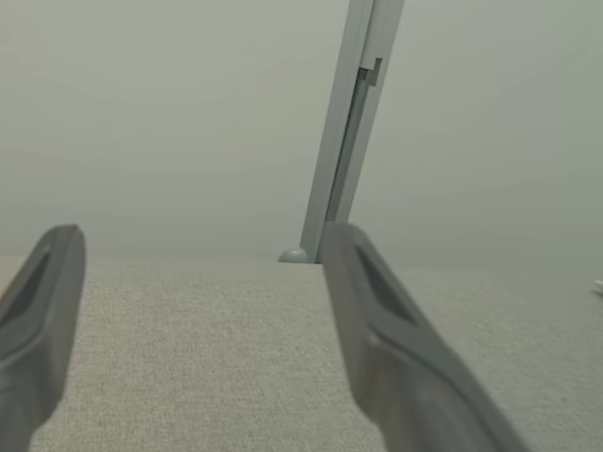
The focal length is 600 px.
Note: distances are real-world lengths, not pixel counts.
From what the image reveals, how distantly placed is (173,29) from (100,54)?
87 millimetres

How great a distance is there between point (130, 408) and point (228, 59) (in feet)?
1.594

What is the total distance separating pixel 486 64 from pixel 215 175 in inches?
14.91

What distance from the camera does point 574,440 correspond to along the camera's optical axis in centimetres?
36.0

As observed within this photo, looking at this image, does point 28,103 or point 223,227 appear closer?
point 28,103

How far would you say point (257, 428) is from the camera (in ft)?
1.030

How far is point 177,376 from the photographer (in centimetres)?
33.7

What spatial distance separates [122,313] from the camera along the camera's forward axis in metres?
0.388

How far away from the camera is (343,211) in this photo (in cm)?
85.5

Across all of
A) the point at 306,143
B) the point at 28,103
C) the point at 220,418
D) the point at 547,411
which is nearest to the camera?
the point at 220,418

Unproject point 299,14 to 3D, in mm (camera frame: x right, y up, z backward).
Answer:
(-2, 247, -703)

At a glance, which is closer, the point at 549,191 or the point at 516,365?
the point at 516,365

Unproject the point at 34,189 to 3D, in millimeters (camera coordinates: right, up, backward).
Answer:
(-318, 39, -696)

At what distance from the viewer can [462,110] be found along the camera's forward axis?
0.833m

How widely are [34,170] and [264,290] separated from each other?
1.263 feet

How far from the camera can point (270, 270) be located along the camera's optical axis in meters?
0.485

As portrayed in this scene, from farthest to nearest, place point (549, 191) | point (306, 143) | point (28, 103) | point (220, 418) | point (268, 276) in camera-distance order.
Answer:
1. point (549, 191)
2. point (306, 143)
3. point (28, 103)
4. point (268, 276)
5. point (220, 418)

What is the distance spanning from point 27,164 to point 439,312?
48.6cm

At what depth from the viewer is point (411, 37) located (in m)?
0.770

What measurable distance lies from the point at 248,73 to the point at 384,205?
28.0 cm

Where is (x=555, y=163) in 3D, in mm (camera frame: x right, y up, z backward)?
(353, 89, -905)

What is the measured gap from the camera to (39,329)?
8.0 centimetres

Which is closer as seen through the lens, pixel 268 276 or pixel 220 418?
pixel 220 418
